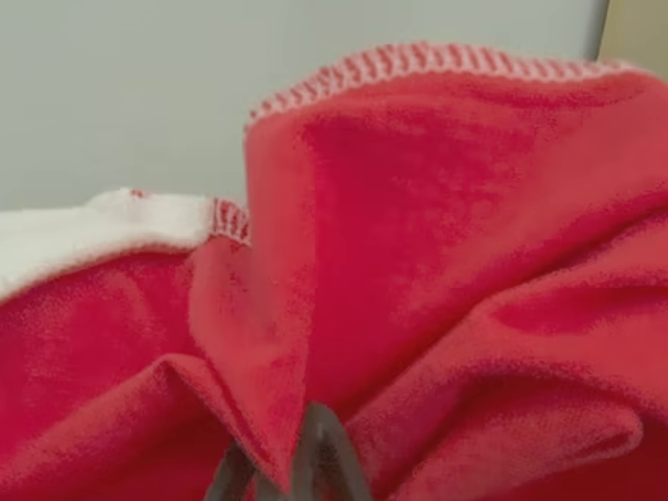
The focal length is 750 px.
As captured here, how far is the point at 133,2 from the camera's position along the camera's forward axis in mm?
505

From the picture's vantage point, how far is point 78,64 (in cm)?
49.1

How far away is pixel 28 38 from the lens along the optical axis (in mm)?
464

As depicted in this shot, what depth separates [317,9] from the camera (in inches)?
24.25

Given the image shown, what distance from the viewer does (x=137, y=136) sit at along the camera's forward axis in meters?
0.536

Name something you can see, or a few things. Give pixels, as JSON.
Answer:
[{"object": "red cloth", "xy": [560, 302]}]

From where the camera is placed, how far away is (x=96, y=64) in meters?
0.500
